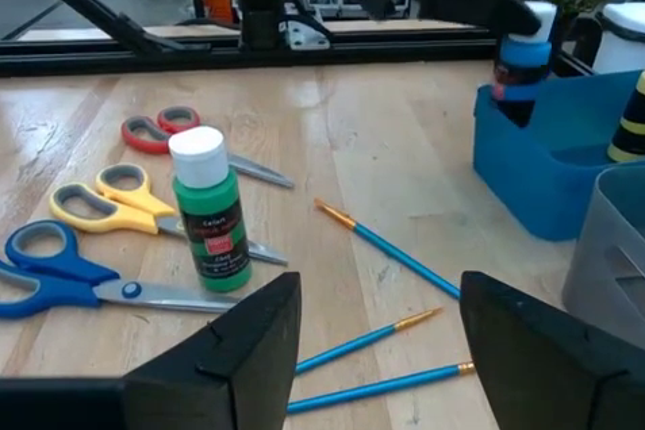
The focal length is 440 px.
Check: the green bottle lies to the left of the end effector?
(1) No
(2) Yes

(2) Yes

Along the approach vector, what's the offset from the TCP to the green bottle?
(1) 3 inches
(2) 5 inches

(2) 5 inches

